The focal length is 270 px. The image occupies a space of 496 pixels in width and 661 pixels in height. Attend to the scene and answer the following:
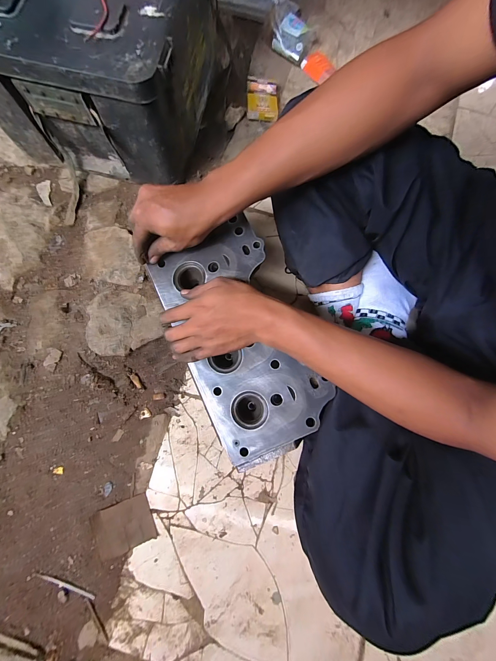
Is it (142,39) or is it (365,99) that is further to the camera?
(142,39)

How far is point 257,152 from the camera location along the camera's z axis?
300 mm

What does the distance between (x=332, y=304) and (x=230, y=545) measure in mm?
439

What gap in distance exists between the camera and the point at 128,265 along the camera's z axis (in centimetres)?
51.0

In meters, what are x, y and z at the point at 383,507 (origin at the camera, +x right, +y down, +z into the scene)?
(0.129, 0.171, 0.267)

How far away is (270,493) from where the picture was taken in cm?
46.8

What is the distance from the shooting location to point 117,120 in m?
0.422

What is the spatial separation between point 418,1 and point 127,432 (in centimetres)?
126.9

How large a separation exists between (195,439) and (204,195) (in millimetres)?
397

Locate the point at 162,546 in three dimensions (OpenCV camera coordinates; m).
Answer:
(-0.145, 0.361, 0.437)

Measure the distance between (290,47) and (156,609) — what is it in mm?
1165

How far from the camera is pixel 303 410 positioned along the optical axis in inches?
14.11

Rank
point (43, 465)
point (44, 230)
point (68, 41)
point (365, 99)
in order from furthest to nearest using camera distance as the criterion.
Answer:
point (44, 230)
point (43, 465)
point (68, 41)
point (365, 99)

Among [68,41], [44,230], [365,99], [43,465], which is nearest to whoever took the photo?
[365,99]

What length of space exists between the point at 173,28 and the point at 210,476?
27.97 inches

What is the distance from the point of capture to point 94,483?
0.448 meters

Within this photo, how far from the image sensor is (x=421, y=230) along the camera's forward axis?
384 millimetres

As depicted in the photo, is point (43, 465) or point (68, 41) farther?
point (43, 465)

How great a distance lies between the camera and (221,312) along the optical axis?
0.340m

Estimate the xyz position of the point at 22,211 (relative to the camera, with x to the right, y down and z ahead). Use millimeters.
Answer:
(-480, -252, 535)

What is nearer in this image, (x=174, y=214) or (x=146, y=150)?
(x=174, y=214)

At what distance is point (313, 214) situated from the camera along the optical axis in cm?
39.4

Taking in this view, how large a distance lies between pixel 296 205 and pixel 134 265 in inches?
12.67
